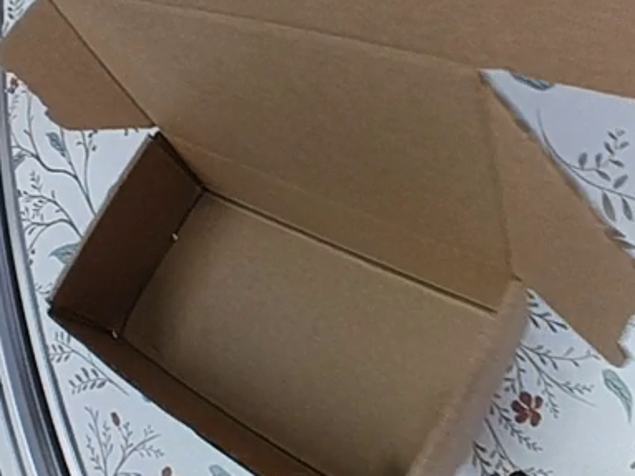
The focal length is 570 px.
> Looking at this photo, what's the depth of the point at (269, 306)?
25.7cm
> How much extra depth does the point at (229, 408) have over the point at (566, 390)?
4.2cm
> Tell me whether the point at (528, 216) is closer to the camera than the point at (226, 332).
Yes
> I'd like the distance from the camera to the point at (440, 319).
22.7cm
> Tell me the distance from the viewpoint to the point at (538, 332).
22.0cm
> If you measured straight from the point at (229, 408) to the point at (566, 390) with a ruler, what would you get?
14.9cm
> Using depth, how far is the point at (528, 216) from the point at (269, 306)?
15.3cm
